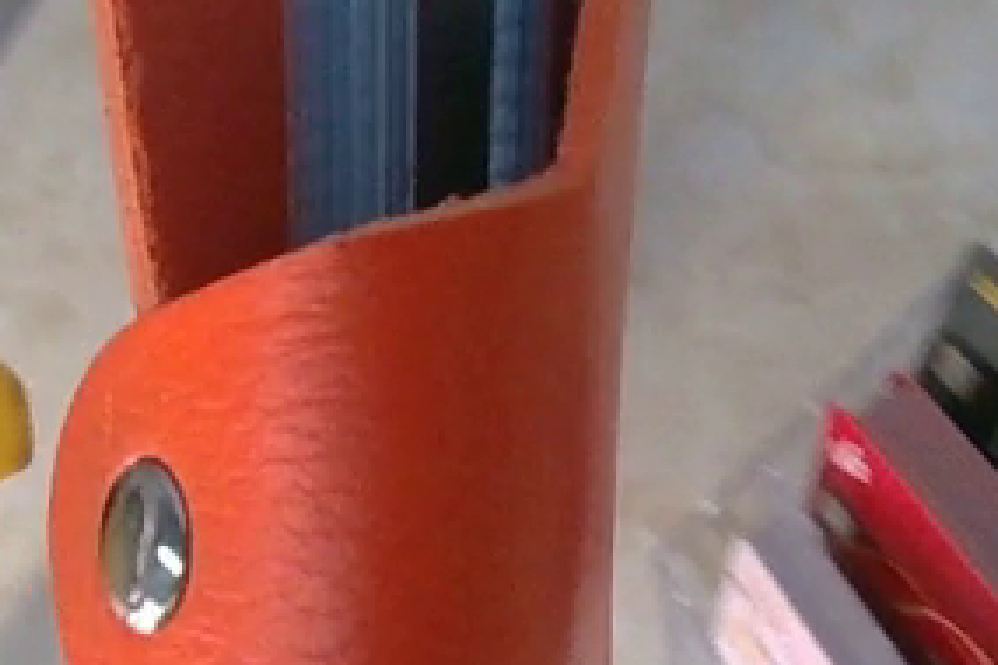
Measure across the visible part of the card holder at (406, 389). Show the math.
Actual span ≈ 3.0 cm
Edge pixels: (86, 378), (615, 397)
Apparent span = √((615 - 86)² + (397 - 378)²) = 529 px
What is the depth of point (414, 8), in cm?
8.0
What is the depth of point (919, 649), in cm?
28.0
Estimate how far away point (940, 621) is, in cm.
27.2
